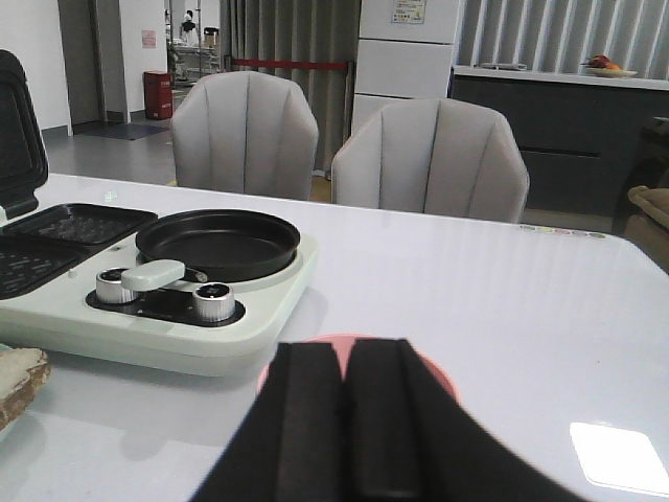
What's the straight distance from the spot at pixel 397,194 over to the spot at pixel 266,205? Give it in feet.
1.8 feet
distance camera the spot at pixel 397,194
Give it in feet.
4.4 feet
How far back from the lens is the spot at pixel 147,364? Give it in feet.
1.3 feet
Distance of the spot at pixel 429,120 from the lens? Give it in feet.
4.4 feet
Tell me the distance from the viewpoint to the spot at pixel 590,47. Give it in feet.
11.5 feet
